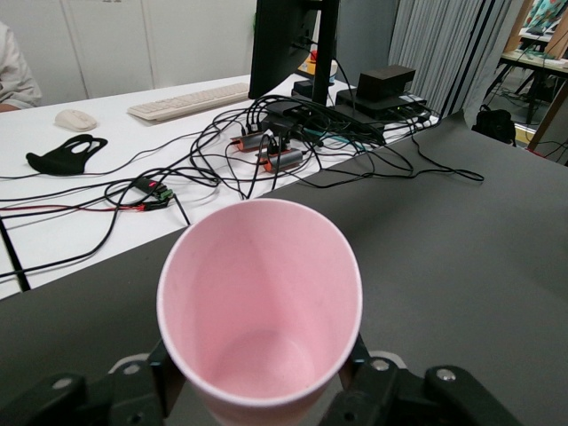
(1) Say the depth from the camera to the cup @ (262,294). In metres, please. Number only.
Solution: 0.17
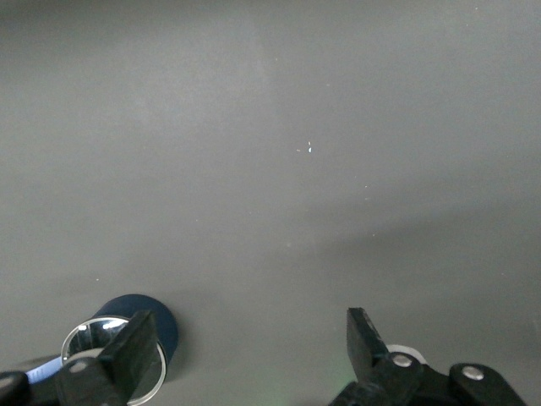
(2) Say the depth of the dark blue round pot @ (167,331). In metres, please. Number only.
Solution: 0.57
